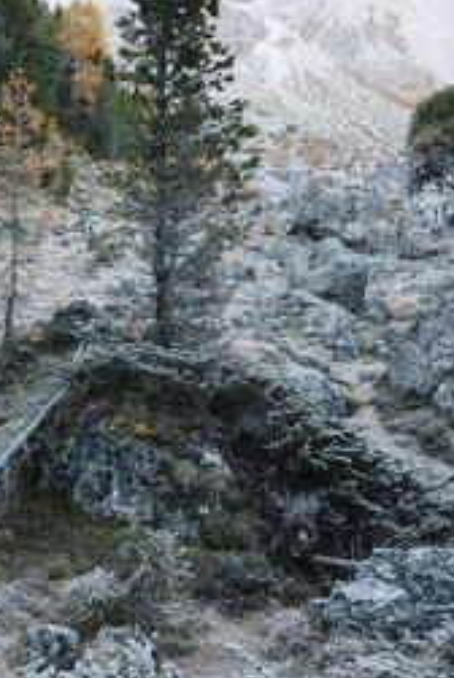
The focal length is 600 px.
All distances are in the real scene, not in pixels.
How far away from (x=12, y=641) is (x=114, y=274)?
68.5 feet

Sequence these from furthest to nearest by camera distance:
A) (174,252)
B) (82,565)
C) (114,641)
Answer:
(174,252) > (82,565) > (114,641)

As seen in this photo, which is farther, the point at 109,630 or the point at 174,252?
the point at 174,252

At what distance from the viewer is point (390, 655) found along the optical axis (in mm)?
6239

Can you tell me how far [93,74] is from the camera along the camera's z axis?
1871 inches

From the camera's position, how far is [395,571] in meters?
7.77

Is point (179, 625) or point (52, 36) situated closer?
point (179, 625)

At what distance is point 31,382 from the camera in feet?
34.4

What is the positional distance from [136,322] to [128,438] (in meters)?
6.05

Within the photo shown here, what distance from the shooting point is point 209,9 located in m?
13.3

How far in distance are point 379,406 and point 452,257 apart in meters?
17.5

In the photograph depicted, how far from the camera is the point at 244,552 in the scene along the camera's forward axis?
844 centimetres

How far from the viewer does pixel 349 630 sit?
6932 millimetres

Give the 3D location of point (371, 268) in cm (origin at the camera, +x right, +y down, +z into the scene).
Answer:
(597, -324, 2569)

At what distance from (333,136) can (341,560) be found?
7469 centimetres

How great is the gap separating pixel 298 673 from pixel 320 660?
252 mm

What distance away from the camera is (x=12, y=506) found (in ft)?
27.7

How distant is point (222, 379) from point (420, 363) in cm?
740

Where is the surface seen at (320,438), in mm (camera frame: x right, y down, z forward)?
(1379, 1396, 9772)

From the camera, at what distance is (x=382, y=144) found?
7557 centimetres

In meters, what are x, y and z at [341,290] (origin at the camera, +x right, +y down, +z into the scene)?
(4.45, -2.20, 24.27)

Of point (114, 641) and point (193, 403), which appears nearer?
point (114, 641)

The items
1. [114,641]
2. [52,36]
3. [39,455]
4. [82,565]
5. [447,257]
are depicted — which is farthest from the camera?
[52,36]
